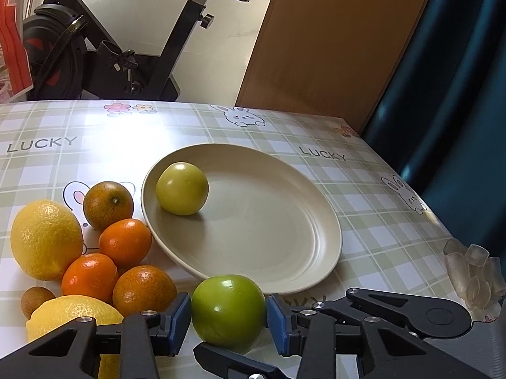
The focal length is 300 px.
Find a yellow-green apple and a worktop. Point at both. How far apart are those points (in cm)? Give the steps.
Yellow-green apple: pixel (183, 189), depth ≈ 24.3 cm
Worktop: pixel (16, 169), depth ≈ 25.4 cm
Difference in the image plane ≈ 19.2 cm
Depth difference = 25.4 − 24.3 = 1.1 cm
Straight-line distance = √(difference in the image plane² + depth difference²) = √(19.2² + 1.1²) = 19.2 cm
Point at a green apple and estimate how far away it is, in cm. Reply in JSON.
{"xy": [227, 311], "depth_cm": 14.0}
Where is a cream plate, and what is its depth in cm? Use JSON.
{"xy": [273, 248], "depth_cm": 26.9}
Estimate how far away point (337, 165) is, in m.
0.43
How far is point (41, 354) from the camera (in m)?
0.07
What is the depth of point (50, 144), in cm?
29.4
